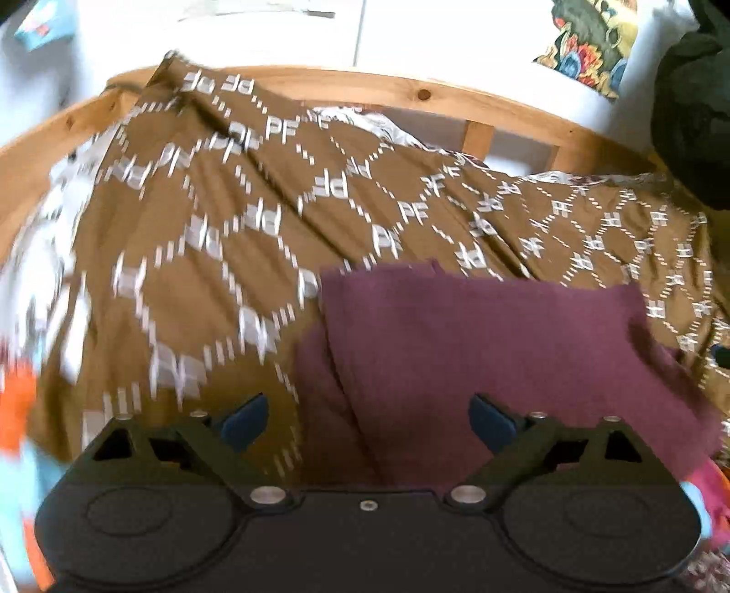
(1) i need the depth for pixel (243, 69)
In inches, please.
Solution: It's roughly 14.4 inches from the lens.
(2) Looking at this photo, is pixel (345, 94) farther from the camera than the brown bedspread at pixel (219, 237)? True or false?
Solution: true
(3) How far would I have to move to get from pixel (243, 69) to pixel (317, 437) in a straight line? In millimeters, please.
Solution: My estimate is 476 millimeters.
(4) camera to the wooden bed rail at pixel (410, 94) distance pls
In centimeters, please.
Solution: The wooden bed rail at pixel (410, 94) sits about 42.6 centimeters away.
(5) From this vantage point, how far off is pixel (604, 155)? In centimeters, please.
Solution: Somewhere near 49.7 centimeters.
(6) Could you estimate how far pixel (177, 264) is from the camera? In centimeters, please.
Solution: I'd estimate 19.6 centimeters.
